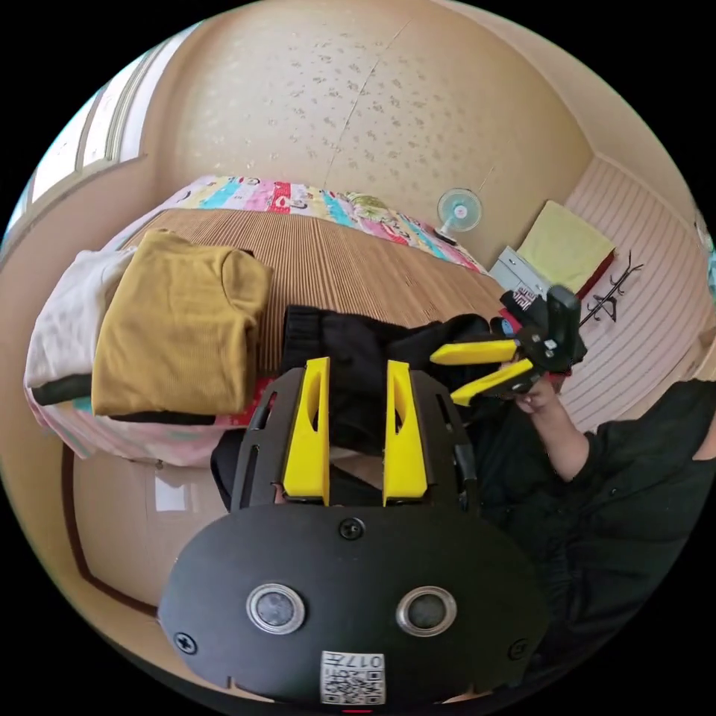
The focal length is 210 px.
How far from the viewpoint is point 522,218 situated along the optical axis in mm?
1723

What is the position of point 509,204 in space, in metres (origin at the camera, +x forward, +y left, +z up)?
(1.592, -1.681, 1.806)

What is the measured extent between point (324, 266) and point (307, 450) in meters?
0.655

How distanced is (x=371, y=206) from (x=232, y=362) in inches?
63.22

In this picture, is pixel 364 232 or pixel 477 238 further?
pixel 477 238

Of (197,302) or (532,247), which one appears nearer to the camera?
(197,302)

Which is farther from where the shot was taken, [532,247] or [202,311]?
[532,247]

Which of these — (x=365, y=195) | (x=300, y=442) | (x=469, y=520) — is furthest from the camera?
(x=365, y=195)

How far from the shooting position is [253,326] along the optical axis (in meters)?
0.279

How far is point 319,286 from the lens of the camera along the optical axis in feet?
1.815

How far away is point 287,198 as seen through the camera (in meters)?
0.966

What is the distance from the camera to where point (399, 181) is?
139.4 cm

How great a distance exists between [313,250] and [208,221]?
467 mm

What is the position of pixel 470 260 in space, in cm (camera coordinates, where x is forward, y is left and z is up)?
(149.6, -92.0, 87.0)

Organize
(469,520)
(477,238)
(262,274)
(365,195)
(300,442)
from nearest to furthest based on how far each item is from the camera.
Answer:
(469,520) → (300,442) → (262,274) → (365,195) → (477,238)

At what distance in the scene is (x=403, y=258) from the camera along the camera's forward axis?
0.931 m

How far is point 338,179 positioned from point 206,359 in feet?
6.032

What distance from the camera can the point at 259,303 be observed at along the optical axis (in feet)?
1.042

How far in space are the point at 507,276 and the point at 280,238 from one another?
8.574 feet

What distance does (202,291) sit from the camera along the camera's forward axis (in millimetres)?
262

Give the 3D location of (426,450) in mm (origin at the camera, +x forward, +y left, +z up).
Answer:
(73, -25, -32)

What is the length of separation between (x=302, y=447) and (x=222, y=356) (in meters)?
0.240

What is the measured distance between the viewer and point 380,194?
1468 millimetres
